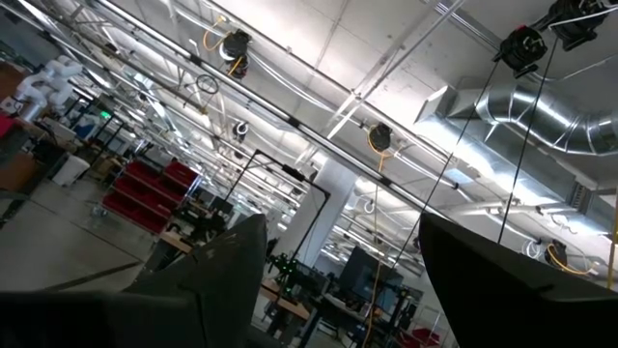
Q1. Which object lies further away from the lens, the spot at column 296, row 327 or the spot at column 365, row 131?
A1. spot at column 365, row 131

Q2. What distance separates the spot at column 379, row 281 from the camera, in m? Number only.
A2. 2.61

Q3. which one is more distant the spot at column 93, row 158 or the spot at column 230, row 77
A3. spot at column 93, row 158

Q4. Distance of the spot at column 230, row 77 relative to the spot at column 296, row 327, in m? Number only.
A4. 2.31

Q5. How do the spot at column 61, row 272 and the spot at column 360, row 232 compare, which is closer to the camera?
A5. spot at column 61, row 272

